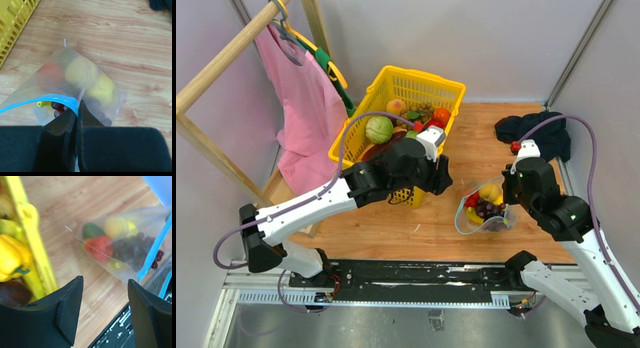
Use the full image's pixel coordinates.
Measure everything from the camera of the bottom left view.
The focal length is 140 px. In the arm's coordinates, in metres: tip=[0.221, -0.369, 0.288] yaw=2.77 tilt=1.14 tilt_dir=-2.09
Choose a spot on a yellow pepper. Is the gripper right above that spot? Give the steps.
Yellow pepper: pixel (5, 256)
Where the gripper would land: (76, 291)
Gap right in the image ≈ -0.142 m
Gap up in the image ≈ 0.048 m
Image right, in the arm's axes = (cos(yaw), sin(yaw)) = (cos(2.77), sin(2.77)) = (-0.932, 0.363)
Image up, in the arm's axes = (-sin(yaw), cos(yaw)) = (-0.363, -0.932)
Move = gap right × image right + gap up × image up = -0.142 × (-0.932, 0.363) + 0.048 × (-0.363, -0.932) = (0.115, -0.096) m
Target = tip + move = (0.221, -0.369) + (0.115, -0.096) = (0.336, -0.465) m
Distance to move = √(0.115² + (-0.096)²) = 0.150 m
Lined up (within 0.02 m)? 0.150 ≥ 0.02, so no
